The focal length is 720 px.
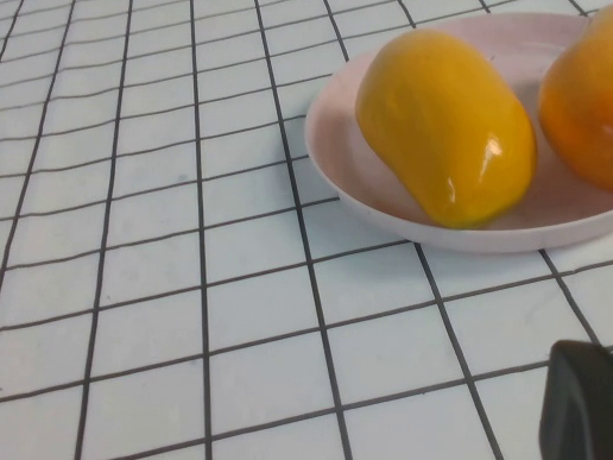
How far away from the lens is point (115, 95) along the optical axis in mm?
469

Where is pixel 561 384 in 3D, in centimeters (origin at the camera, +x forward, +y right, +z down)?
(9.7, 3.5, 2.1)

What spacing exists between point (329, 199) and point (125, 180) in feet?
0.394

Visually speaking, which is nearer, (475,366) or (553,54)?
(475,366)

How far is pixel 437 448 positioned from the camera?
0.797 ft

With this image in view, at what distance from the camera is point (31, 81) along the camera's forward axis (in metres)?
0.506

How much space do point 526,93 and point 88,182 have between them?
0.797ft

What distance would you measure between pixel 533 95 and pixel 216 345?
213 millimetres

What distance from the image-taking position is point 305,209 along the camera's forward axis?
0.350 meters

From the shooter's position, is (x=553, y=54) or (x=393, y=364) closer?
(x=393, y=364)

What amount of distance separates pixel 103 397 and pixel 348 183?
0.146m

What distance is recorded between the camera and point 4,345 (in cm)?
32.1

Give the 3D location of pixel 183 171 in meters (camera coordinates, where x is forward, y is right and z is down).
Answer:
(0.394, -0.067, -0.032)

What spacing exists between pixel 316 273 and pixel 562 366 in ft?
0.715

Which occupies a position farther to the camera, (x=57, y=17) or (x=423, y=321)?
(x=57, y=17)

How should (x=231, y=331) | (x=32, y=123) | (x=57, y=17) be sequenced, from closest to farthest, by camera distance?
(x=231, y=331) < (x=32, y=123) < (x=57, y=17)

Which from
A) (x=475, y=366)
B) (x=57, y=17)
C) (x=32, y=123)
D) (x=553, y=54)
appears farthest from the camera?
(x=57, y=17)

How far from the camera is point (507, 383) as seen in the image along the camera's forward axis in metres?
0.256

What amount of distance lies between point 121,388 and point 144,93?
0.767 feet

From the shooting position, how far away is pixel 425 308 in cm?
28.9

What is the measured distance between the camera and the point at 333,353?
28.2 centimetres

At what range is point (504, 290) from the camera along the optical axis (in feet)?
0.945

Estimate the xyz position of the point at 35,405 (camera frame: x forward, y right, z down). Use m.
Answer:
(0.291, -0.108, 0.071)
